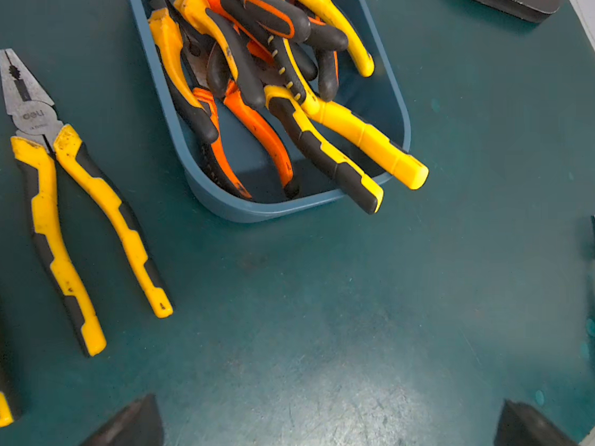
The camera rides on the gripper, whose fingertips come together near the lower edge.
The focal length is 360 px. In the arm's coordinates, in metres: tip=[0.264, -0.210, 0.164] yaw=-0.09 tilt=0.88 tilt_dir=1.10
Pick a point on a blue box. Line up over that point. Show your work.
Blue box: at (370, 95)
Spot straight below the gripper: (230, 380)
Error right in the image ≈ 0.079 m
Error up in the image ≈ 0.192 m
Image right, in the arm's axes = (cos(yaw), sin(yaw)) = (cos(-0.09), sin(-0.09)) = (0.996, -0.090)
Image up, in the arm's axes = (-sin(yaw), cos(yaw)) = (0.090, 0.996)
Move = error right * image right + error up * image up = 0.079 * (0.996, -0.090) + 0.192 * (0.090, 0.996) = (0.096, 0.184) m
Target = tip + move = (0.264, -0.210) + (0.096, 0.184) = (0.360, -0.026) m
Length of the move = sqrt(0.096^2 + 0.184^2) = 0.208 m
Lined up already (within 0.02 m)? 0.208 >= 0.02, so no
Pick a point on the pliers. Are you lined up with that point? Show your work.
Pliers: at (44, 139)
Spot straight below the gripper: (230, 380)
Error right in the image ≈ -0.122 m
Error up in the image ≈ 0.127 m
Image right, in the arm's axes = (cos(yaw), sin(yaw)) = (cos(-0.09), sin(-0.09)) = (0.996, -0.090)
Image up, in the arm's axes = (-sin(yaw), cos(yaw)) = (0.090, 0.996)
Move = error right * image right + error up * image up = -0.122 * (0.996, -0.090) + 0.127 * (0.090, 0.996) = (-0.110, 0.137) m
Target = tip + move = (0.264, -0.210) + (-0.110, 0.137) = (0.154, -0.073) m
Length of the move = sqrt((-0.110)^2 + 0.137^2) = 0.176 m
Lined up (within 0.02 m)? 0.176 >= 0.02, so no
